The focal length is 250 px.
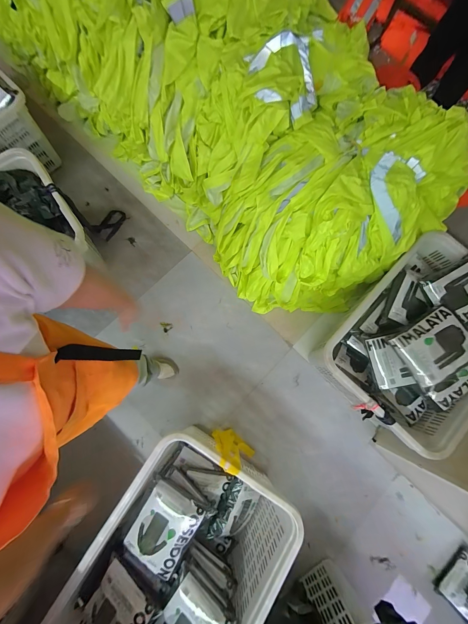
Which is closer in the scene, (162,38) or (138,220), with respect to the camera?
(162,38)

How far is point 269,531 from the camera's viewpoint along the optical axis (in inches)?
37.74

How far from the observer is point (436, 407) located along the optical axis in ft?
3.432

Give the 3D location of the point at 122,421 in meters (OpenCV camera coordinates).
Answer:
(-0.557, 0.542, 1.234)

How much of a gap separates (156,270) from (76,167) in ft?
2.735

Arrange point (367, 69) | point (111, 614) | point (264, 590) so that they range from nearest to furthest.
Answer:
point (264, 590) → point (111, 614) → point (367, 69)

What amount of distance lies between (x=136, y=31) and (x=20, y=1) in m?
0.762

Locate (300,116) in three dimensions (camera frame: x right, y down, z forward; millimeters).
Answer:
(255, -756, 966)

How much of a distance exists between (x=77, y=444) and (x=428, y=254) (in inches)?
74.03

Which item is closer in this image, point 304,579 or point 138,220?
point 304,579

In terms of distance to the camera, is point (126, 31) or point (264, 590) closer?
point (264, 590)

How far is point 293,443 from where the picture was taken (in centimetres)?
126.0

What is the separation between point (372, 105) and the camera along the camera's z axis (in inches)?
41.08

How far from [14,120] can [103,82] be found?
48.2 centimetres

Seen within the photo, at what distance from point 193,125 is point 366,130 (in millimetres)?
714

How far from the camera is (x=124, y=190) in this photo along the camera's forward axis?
149.6 centimetres

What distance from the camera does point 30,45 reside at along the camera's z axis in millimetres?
1380

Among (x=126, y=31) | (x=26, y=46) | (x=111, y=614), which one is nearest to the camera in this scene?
(x=111, y=614)

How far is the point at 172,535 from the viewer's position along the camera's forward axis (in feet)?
2.899

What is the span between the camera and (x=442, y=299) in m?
1.001

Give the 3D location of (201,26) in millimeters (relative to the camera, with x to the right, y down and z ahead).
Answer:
(-131, -1145, 1004)

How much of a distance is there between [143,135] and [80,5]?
21.42 inches

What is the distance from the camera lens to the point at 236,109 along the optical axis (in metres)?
0.982
